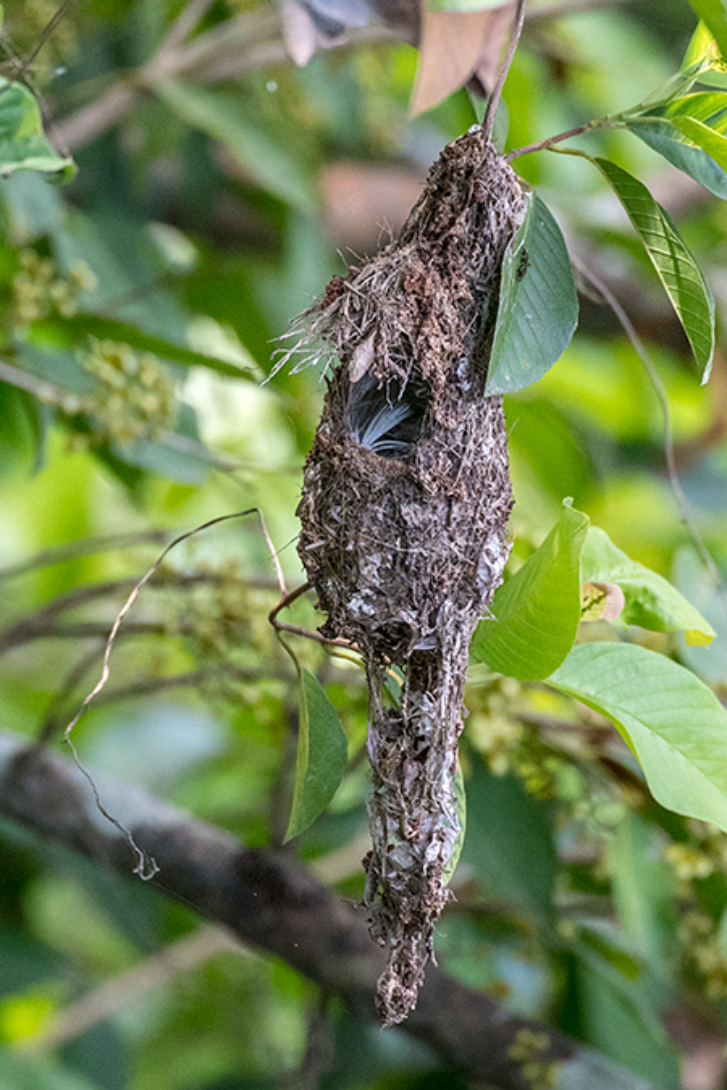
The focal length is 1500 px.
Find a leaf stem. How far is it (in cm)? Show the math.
Pixel: (563, 138)
Endpoints: (504, 157), (614, 120)
Apparent size = sqrt((614 - 504)**2 + (157 - 120)**2) = 116 px
Physical size ~ 3.2 cm
Distance = focal length * physical size / apparent size = 1500 * 3.2 / 116 = 41.4 cm
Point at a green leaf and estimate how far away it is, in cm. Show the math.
Pixel: (669, 262)
Endpoints: (603, 159), (708, 377)
Apparent size = sqrt((708 - 603)**2 + (377 - 159)**2) = 242 px
Physical size ~ 6.6 cm
Distance = focal length * physical size / apparent size = 1500 * 6.6 / 242 = 40.9 cm
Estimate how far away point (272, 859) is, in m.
0.608
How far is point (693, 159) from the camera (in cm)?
39.9
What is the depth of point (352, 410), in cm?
41.5
